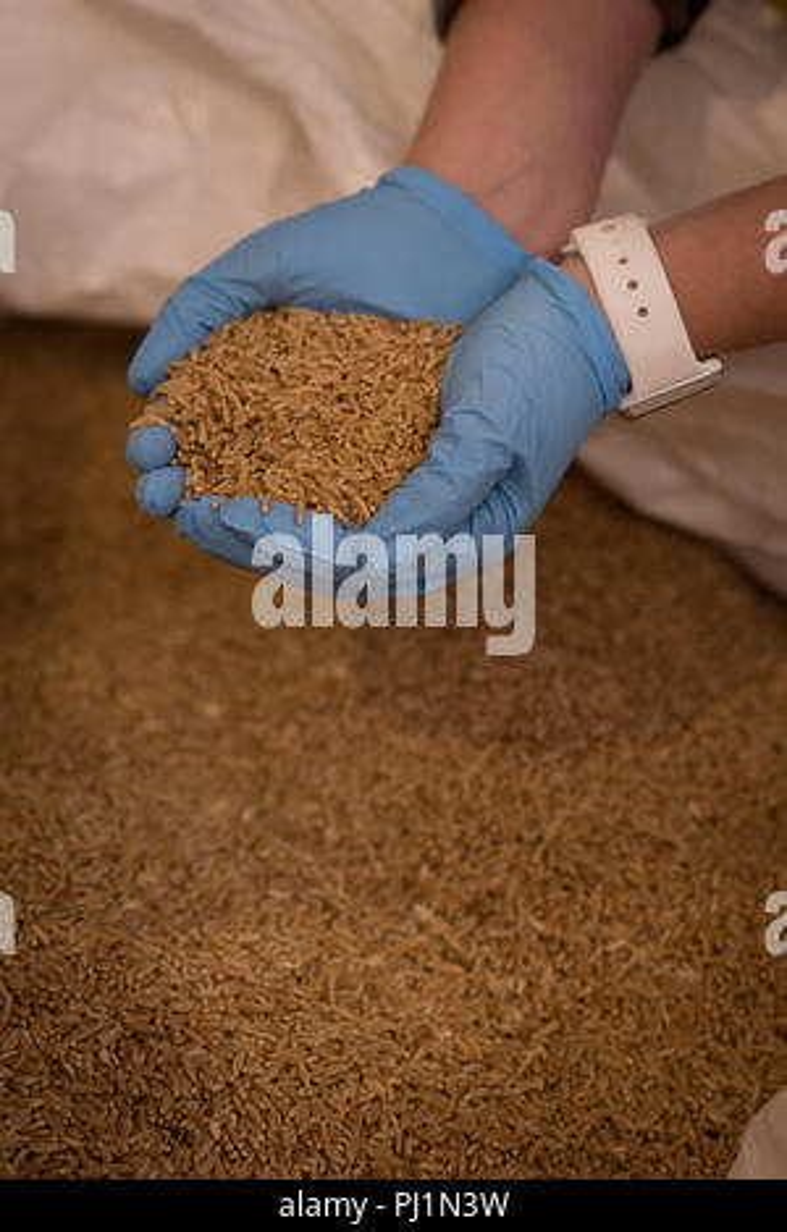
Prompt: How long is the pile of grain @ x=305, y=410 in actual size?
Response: 126 mm

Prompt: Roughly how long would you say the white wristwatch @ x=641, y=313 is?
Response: 80 mm

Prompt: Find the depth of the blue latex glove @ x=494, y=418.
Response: 618 mm

